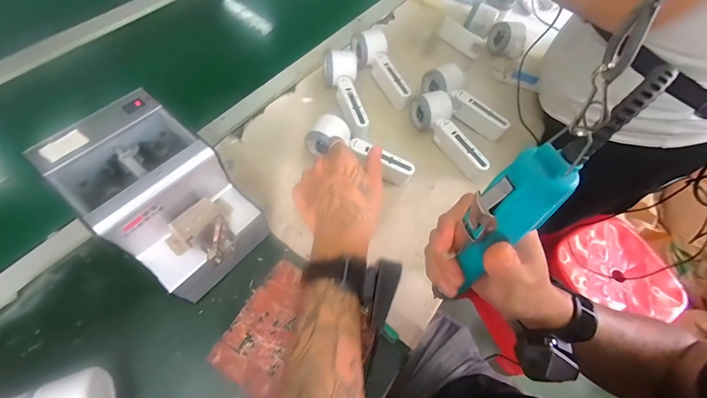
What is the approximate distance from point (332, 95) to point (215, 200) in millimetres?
295

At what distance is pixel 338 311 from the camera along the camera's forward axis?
0.28 m

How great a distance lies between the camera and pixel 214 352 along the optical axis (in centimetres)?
32.3

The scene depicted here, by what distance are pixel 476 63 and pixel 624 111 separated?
52.7 cm

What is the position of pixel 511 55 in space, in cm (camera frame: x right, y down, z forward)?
(31.5, -28.6, 62.1)

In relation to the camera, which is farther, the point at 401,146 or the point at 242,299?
the point at 401,146

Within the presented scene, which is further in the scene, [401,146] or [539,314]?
[401,146]

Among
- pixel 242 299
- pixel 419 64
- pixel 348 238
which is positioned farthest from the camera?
pixel 419 64

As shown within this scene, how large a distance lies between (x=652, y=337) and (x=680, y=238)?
3.978 feet

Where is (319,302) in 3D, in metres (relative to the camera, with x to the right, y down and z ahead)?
(-0.031, 0.096, 0.287)

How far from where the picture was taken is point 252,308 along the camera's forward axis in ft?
1.14

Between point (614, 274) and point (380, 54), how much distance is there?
74.5 cm

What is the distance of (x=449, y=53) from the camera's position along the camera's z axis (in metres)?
0.62

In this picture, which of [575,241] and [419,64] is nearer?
[419,64]

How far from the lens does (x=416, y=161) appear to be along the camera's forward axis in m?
0.51

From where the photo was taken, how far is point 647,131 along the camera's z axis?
0.42 meters

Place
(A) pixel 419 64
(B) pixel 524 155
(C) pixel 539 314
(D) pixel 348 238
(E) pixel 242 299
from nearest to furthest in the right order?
(B) pixel 524 155 < (C) pixel 539 314 < (D) pixel 348 238 < (E) pixel 242 299 < (A) pixel 419 64

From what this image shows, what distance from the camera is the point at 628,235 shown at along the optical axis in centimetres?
78.4

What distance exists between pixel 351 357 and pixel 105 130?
1.058ft

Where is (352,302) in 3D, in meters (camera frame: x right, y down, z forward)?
(-0.001, 0.097, 0.294)

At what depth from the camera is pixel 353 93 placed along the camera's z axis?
0.51 m

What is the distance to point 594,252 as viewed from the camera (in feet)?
2.49

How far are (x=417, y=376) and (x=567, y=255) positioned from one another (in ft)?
1.63
